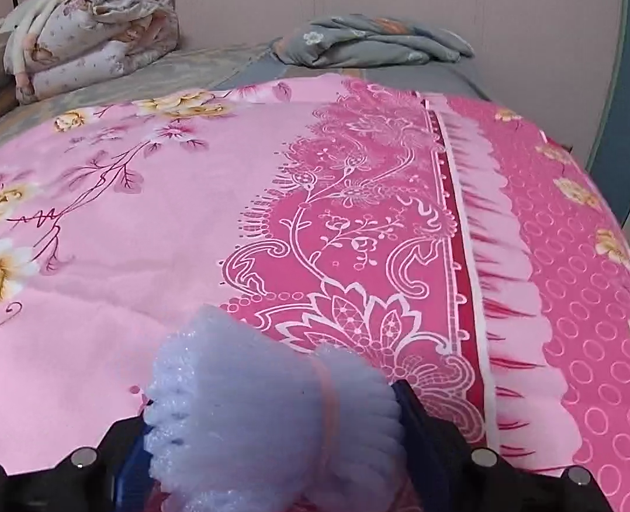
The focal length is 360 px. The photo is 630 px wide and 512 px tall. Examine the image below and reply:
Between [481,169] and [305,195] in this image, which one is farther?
[481,169]

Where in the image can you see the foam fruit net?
(267,433)

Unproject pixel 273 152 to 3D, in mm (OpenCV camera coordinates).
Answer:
(-33, -86, 287)

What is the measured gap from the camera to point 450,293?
6.65 inches

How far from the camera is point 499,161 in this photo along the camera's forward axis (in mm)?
285

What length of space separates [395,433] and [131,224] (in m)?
0.20

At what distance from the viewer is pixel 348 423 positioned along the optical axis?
0.303ft

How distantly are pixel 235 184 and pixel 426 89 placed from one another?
571 millimetres

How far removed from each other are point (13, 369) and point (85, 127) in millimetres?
421

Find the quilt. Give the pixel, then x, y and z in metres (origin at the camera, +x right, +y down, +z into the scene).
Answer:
(92, 35), at (-0.703, -0.755, 0.850)

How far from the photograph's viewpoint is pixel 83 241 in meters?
0.20

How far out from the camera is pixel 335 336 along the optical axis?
149 millimetres

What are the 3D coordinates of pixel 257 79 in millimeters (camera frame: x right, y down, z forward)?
(-117, -386, 709)

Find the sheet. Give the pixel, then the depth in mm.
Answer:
(109, 263), 186 mm

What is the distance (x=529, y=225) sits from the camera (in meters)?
0.22

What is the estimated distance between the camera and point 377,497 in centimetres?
8.6

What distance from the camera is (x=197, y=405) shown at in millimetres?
78

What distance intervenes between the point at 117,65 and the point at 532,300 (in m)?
1.30

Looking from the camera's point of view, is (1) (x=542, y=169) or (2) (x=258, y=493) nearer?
(2) (x=258, y=493)

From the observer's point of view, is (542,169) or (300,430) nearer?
(300,430)
